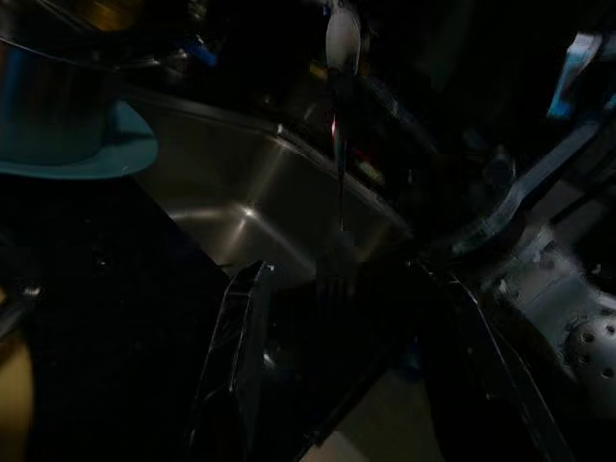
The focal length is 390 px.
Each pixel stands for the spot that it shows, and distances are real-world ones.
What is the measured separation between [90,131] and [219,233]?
0.48 m

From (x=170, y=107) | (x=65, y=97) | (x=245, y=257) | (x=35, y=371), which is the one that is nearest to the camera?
(x=35, y=371)

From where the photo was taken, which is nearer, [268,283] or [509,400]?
[509,400]

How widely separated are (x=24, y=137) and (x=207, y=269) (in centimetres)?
13.0

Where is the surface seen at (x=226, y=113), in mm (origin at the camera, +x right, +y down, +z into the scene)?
(-144, -194, 652)

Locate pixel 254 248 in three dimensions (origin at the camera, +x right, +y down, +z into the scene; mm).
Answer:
(-111, 38, 746)

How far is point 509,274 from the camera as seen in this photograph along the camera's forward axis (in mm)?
205

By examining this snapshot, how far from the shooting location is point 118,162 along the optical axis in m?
0.27

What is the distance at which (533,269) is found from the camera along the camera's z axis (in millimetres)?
205

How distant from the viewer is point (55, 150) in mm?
241

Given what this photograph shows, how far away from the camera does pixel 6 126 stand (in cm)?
21.6

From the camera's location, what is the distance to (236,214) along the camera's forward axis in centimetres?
77.6

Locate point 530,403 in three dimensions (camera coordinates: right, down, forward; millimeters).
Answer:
(35, 28, 63)

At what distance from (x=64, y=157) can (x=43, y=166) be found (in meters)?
0.02

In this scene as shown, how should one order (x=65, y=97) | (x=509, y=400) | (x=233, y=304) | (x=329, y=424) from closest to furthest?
(x=509, y=400) → (x=233, y=304) → (x=329, y=424) → (x=65, y=97)

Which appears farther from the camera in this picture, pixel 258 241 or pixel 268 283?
pixel 258 241

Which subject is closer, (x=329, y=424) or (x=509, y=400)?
(x=509, y=400)

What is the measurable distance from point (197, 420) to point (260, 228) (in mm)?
726

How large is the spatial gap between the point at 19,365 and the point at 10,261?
6.5cm

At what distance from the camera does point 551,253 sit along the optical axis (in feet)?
0.67

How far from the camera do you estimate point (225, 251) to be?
0.71 metres

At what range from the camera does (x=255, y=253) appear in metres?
0.74

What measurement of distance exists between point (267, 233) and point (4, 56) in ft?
1.95
